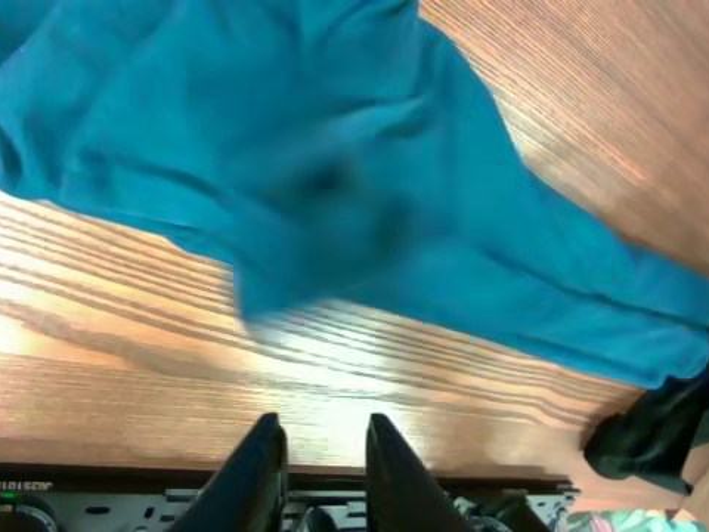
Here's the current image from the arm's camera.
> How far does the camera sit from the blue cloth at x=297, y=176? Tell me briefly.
Roughly 11.6 in.
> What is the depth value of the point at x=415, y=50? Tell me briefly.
Looks like 11.5 in.
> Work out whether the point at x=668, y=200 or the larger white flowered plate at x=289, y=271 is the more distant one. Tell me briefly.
This image doesn't seem to have a larger white flowered plate in it.
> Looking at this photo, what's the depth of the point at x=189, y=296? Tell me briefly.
Its depth is about 12.0 in.
